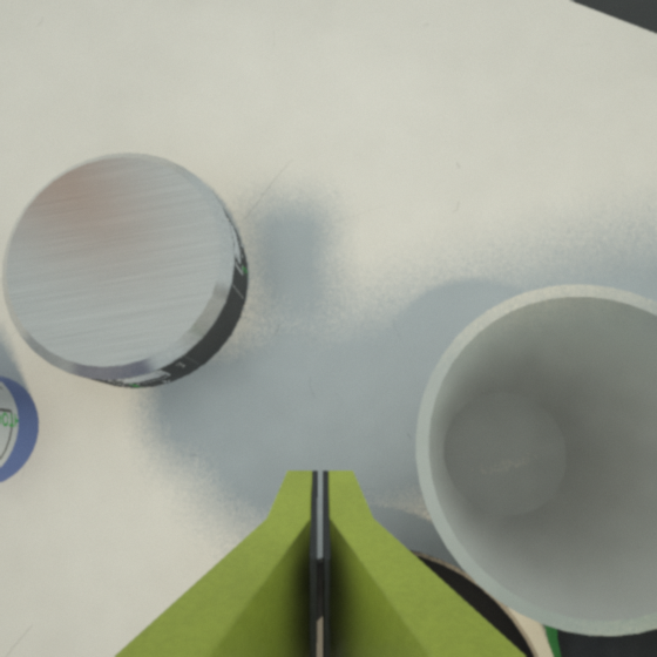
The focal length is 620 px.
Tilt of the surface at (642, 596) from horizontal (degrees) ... 82°
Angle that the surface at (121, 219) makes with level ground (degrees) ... 0°
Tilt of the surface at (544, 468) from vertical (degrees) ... 90°
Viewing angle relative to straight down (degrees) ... 12°
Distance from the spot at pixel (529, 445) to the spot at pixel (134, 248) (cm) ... 15.9 cm
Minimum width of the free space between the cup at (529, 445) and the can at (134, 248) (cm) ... 8.1 cm
